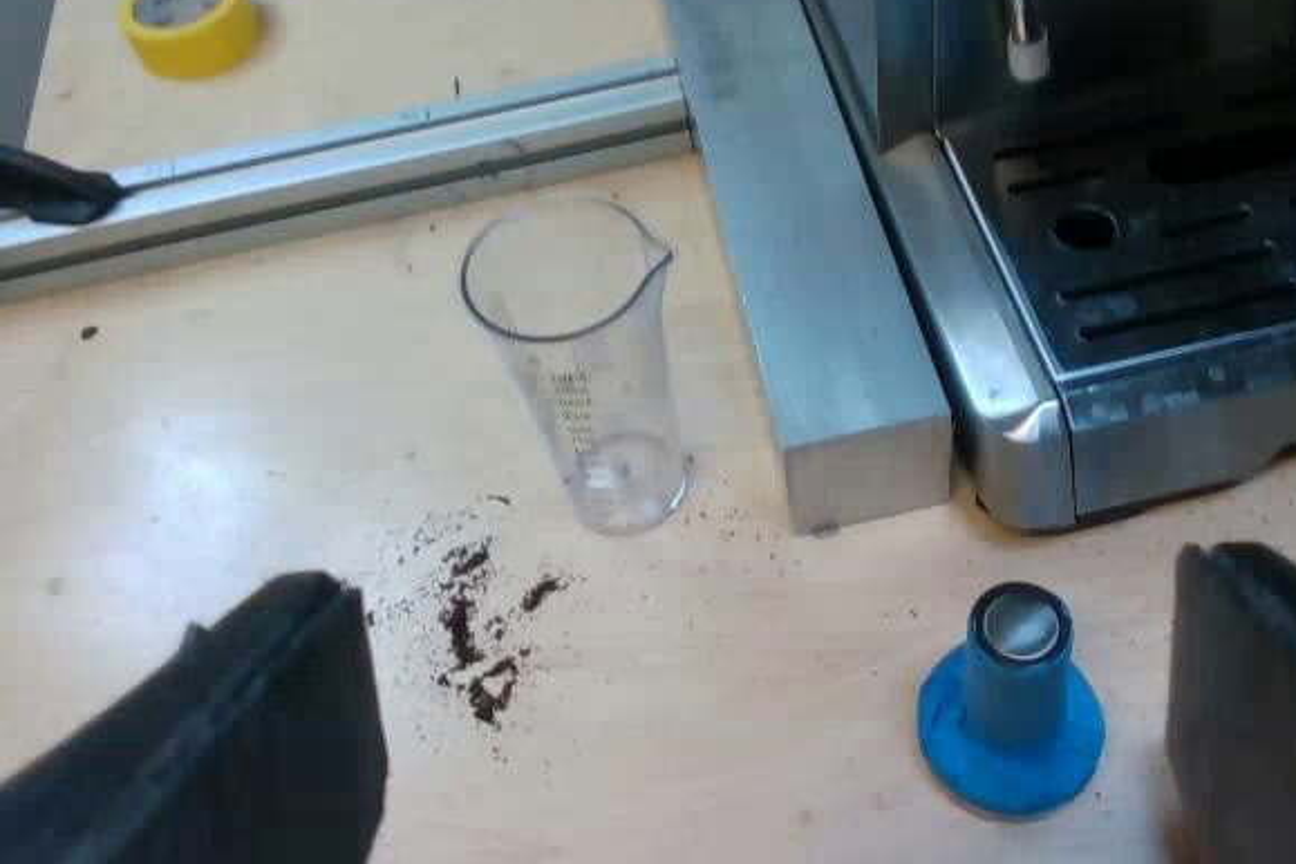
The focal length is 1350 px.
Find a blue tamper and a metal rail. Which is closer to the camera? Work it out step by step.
Blue tamper: pixel (1010, 706), depth ≈ 33.7 cm
Metal rail: pixel (784, 240), depth ≈ 43.8 cm
Comparison: 33.7 < 43.8
Closer: blue tamper
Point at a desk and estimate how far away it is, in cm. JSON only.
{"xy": [271, 437], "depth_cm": 47.2}
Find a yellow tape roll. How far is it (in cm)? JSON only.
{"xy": [191, 19], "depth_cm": 59.2}
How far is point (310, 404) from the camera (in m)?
0.480
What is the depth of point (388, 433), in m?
0.469
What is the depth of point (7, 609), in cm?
44.0
